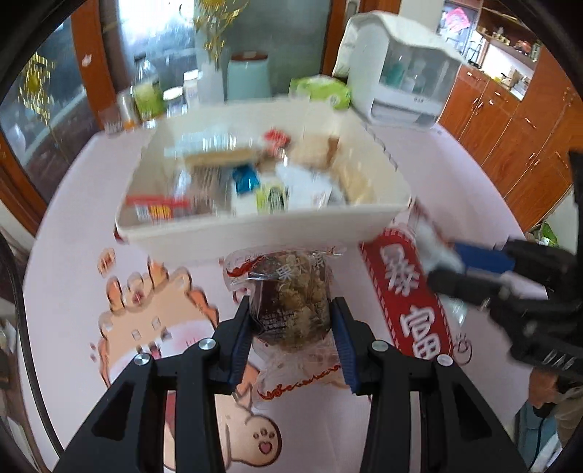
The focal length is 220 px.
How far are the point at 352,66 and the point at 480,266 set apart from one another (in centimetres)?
57.9

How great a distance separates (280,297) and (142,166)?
0.259 metres

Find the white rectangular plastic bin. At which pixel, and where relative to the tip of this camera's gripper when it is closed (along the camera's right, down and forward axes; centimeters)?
(262,226), offset (-2.5, -5.4, 7.5)

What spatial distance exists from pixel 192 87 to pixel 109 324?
51.3cm

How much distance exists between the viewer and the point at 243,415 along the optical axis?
174 mm

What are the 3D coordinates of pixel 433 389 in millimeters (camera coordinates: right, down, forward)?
(47, 47, 52)

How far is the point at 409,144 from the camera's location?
0.442 meters

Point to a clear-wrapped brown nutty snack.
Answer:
(289,305)

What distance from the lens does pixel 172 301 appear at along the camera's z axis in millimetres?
228

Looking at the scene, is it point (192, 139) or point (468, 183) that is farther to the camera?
point (468, 183)

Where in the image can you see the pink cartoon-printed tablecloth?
(73, 254)

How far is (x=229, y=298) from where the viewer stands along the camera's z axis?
237 mm

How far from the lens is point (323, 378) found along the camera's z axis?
0.652 ft

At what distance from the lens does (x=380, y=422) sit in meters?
0.043

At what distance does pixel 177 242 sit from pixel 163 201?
44 mm

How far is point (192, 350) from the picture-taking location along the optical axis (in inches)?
2.76

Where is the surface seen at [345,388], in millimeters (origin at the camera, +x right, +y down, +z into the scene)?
(58, 148, 194)

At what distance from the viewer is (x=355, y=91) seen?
0.447m

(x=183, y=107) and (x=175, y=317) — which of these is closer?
(x=175, y=317)

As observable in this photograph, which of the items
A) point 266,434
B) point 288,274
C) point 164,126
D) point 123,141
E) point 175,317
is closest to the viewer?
point 288,274
